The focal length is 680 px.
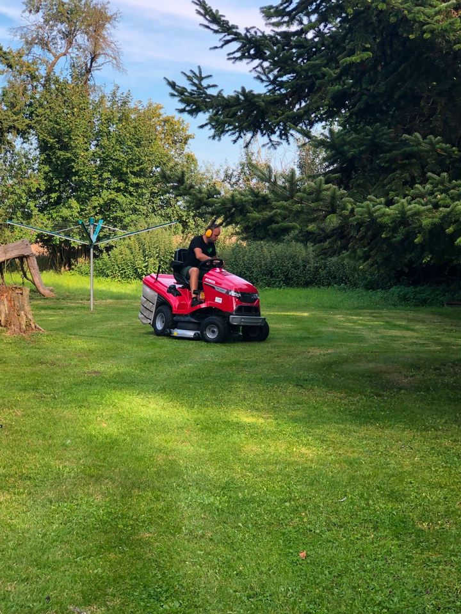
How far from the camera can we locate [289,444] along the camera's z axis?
5.21 metres

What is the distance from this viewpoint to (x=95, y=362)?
28.6ft

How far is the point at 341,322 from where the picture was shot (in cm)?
1467

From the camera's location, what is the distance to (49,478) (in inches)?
169

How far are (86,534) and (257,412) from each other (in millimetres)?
2920

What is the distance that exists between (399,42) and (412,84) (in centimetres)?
42

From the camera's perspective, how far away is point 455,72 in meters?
6.63

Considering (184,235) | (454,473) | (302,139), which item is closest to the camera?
(454,473)

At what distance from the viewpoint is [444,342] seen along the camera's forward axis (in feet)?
38.1

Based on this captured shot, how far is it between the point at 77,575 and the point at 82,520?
613 millimetres

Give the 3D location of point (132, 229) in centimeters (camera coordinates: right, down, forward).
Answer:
(-423, -335, 2908)

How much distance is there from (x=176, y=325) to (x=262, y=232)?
5481mm

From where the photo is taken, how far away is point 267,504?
3.95 metres

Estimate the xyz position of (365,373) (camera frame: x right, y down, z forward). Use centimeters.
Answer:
(167, 83, 838)

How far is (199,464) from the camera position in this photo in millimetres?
4652

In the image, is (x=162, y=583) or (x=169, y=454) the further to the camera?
(x=169, y=454)

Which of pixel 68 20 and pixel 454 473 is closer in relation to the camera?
pixel 454 473

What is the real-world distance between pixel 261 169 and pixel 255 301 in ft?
17.7

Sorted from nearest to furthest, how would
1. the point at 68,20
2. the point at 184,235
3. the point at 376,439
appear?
the point at 376,439 < the point at 184,235 < the point at 68,20

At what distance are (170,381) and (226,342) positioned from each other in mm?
3643

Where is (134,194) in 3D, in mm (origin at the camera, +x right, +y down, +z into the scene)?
(-4603, -5399, 32250)

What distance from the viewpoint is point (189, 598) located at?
2.92 m

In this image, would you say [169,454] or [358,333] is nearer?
[169,454]
